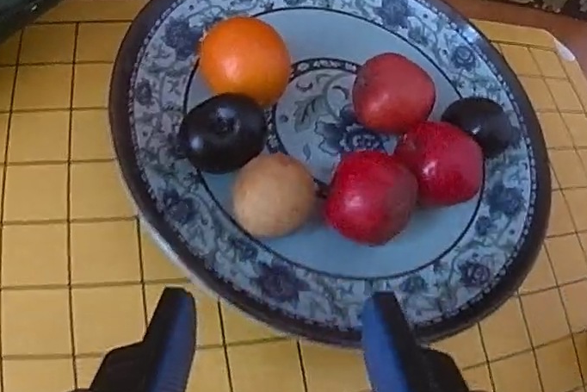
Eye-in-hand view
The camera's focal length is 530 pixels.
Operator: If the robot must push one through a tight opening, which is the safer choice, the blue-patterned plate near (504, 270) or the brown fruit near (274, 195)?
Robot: the brown fruit
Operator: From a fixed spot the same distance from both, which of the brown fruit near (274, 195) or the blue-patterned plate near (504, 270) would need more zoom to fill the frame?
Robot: the brown fruit
